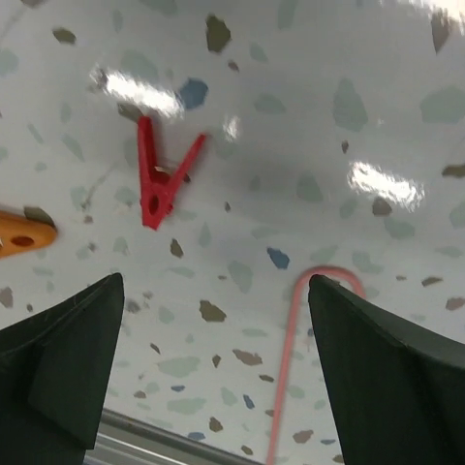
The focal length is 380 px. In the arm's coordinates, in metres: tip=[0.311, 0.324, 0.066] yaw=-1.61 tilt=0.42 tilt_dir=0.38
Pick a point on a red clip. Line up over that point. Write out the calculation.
Red clip: pixel (158, 186)
Where the gripper would land: (235, 221)
Error right in the picture ≈ -0.036 m
Error up in the picture ≈ 0.022 m
Picture right, in the arm's axes = (cos(yaw), sin(yaw)) = (cos(-1.61), sin(-1.61)) = (-0.039, -0.999)
Picture up, in the arm's axes = (-sin(yaw), cos(yaw)) = (0.999, -0.039)
Move = error right * picture right + error up * picture up = -0.036 * (-0.039, -0.999) + 0.022 * (0.999, -0.039) = (0.023, 0.035) m
Target = tip + move = (0.311, 0.324) + (0.023, 0.035) = (0.334, 0.359) m
Length of the move = sqrt(0.023^2 + 0.035^2) = 0.042 m
Lined up before moving (within 0.02 m)? 0.042 >= 0.02, so no
